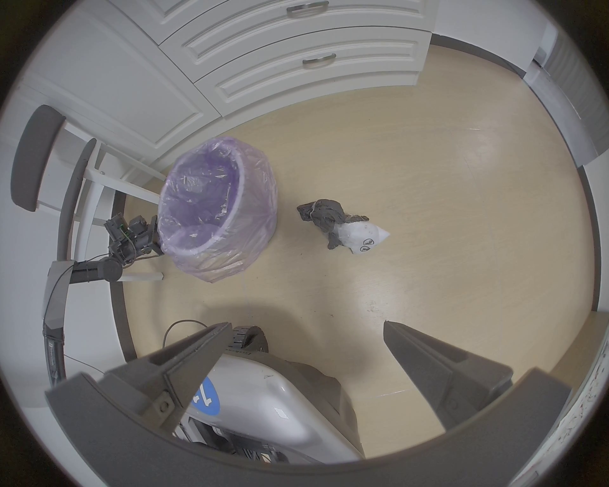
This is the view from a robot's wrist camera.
**Question:** Which one is farther, camera-wise: pixel (311, 380) or pixel (452, 251)? Format: JSON
**Answer:** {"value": "pixel (452, 251)"}

**Question:** Which of pixel (217, 178) or pixel (339, 296) is the shorter distance from the camera? Format: JSON
**Answer:** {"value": "pixel (217, 178)"}

**Question:** What is the depth value of pixel (299, 396)? Report lengths in inches. Format: JSON
**Answer:** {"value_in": 8.5}

**Question:** how far apart pixel (311, 380) and pixel (339, 296)
Report lengths in inches. Format: JSON
**Answer:** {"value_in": 8.6}

**Question:** Estimate the camera's range to pixel (446, 176). Report lengths in inches. Format: JSON
**Answer:** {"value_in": 15.2}

**Question:** Let me know the depth of pixel (352, 312). Report lengths in inches. Format: JSON
**Answer:** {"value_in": 16.2}

